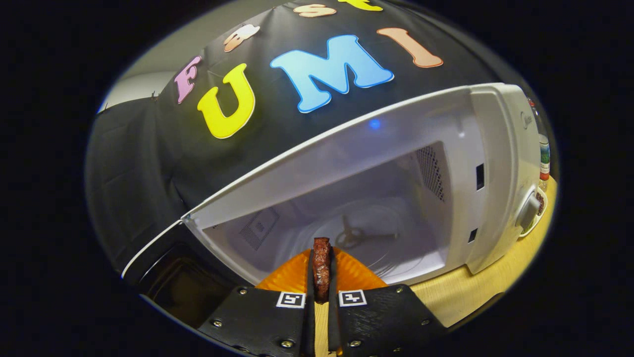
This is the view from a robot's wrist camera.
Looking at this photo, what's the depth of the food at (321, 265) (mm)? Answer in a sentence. The estimated depth of the food at (321, 265) from the camera is 99 millimeters.
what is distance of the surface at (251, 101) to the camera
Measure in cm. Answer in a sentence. In this image, the depth of the surface at (251, 101) is roughly 46.8 centimeters.
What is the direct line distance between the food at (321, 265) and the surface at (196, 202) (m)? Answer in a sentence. The distance separating the food at (321, 265) and the surface at (196, 202) is roughly 0.854 meters.
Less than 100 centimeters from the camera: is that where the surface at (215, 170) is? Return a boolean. true
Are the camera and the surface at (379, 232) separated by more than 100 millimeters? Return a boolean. true
